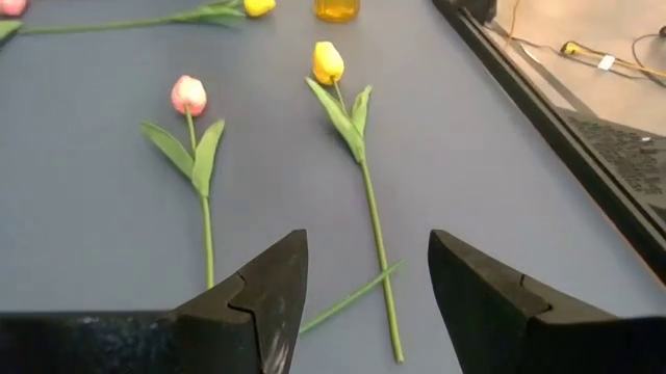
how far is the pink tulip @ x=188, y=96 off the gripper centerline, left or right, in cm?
Left 16.1 cm.
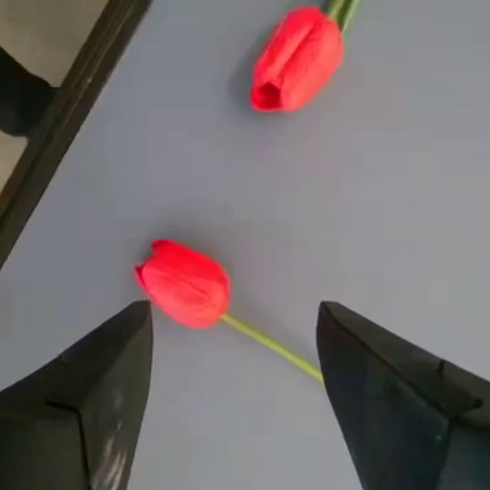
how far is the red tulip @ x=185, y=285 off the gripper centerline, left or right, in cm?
Left 1.5 cm.
